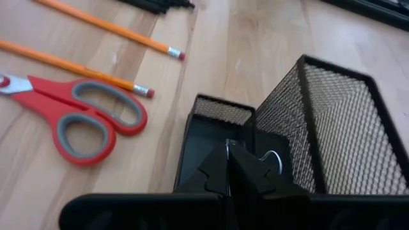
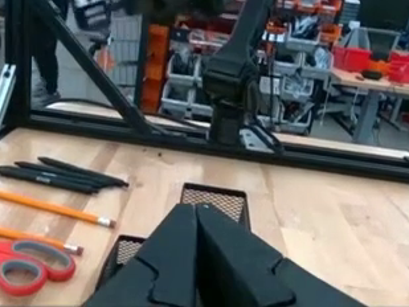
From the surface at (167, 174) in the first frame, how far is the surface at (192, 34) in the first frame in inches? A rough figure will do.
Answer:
7 inches.
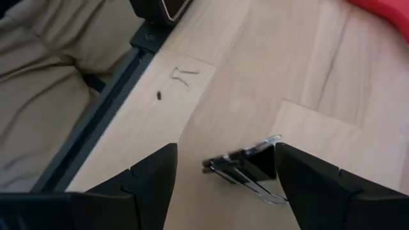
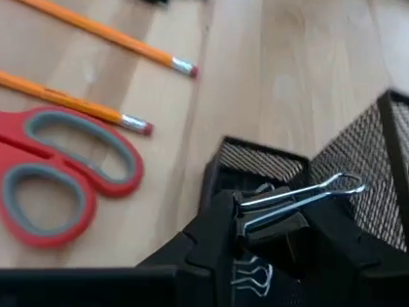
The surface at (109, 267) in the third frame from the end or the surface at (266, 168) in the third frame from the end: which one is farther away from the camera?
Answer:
The surface at (266, 168) in the third frame from the end.
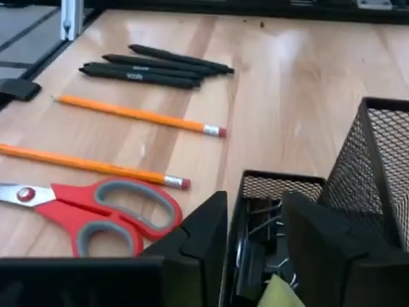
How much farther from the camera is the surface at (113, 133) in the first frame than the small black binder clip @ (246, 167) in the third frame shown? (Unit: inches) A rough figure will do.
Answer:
2 inches.
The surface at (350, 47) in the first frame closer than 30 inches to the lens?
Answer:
Yes.
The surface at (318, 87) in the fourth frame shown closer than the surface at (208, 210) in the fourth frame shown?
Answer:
No.
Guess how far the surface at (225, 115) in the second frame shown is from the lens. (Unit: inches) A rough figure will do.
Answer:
28 inches.
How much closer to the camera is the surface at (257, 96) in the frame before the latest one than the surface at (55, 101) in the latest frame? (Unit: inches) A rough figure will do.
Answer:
2 inches.
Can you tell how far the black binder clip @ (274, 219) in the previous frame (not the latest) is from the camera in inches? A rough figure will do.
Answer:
3 inches.
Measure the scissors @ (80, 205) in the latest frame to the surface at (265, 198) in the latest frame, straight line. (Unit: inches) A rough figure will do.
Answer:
5 inches.
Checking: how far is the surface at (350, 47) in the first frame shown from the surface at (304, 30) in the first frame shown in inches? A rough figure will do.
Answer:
4 inches.
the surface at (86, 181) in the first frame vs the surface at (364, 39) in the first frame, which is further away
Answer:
The surface at (364, 39) in the first frame.
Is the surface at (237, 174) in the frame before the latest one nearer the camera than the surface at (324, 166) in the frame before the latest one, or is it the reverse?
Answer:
The surface at (324, 166) in the frame before the latest one.
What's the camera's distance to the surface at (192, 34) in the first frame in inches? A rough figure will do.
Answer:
10 inches.
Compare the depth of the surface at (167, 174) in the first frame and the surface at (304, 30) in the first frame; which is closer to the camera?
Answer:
The surface at (167, 174) in the first frame.
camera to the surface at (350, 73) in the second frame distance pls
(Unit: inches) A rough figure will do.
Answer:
94 inches.
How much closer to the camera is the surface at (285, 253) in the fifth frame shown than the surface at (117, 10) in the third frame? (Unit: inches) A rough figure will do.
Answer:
11 inches.
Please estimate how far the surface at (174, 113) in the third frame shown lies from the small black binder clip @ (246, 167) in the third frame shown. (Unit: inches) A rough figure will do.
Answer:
2 inches.
